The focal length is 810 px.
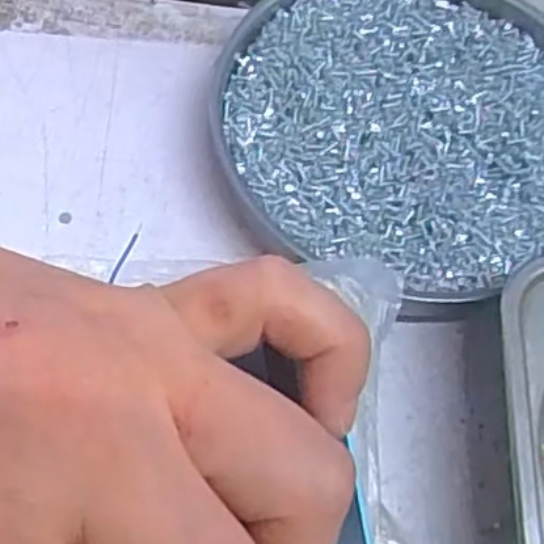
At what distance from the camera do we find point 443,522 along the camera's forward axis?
24.4cm

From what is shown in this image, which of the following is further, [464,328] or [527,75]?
[527,75]

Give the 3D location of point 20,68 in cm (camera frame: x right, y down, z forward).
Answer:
(-9.5, -7.7, 29.9)

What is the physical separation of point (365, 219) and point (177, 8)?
12.0 cm

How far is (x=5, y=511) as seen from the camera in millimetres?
117

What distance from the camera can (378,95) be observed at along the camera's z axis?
11.79 inches

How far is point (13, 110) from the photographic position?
290 millimetres

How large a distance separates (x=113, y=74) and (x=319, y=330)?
0.184m

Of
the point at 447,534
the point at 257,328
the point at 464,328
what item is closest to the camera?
the point at 257,328

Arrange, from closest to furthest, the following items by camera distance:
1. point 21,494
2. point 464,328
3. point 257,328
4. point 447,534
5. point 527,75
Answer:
point 21,494
point 257,328
point 447,534
point 464,328
point 527,75

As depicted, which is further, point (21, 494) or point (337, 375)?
point (337, 375)

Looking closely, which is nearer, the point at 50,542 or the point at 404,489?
the point at 50,542

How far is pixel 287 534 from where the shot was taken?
0.459 ft

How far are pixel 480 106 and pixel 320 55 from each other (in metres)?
0.060

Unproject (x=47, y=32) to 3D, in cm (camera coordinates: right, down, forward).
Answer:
(-8.7, -9.3, 30.8)

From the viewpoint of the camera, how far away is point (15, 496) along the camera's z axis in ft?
0.388

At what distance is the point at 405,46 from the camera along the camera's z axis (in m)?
0.307

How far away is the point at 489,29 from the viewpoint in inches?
12.21

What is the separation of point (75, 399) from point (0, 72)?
8.09 inches

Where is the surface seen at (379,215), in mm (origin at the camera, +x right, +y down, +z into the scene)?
(36, -19, 276)

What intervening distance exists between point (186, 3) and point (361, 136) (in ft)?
0.309

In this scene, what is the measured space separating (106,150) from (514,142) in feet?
0.474

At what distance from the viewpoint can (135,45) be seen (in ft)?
1.022
